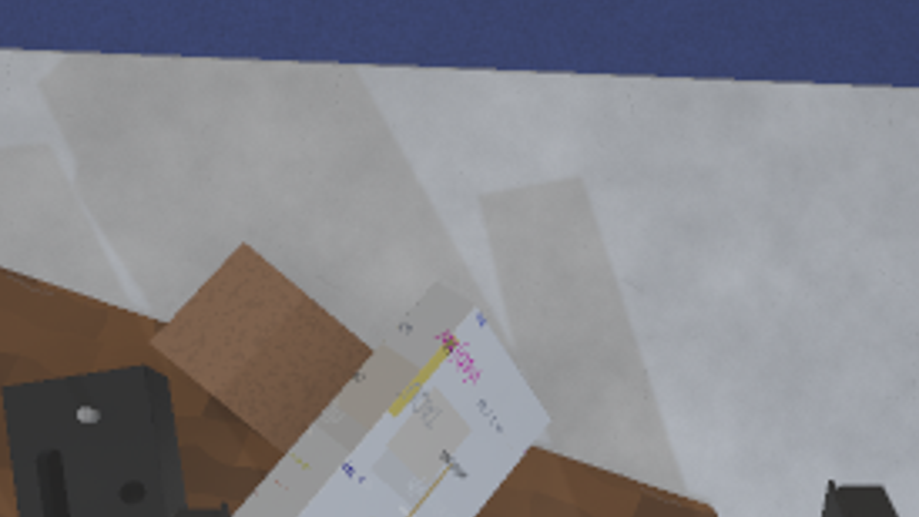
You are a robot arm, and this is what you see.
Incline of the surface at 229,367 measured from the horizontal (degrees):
0
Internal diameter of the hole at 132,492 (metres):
0.011
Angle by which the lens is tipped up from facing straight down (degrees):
14
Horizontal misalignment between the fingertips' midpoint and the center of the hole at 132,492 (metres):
0.112
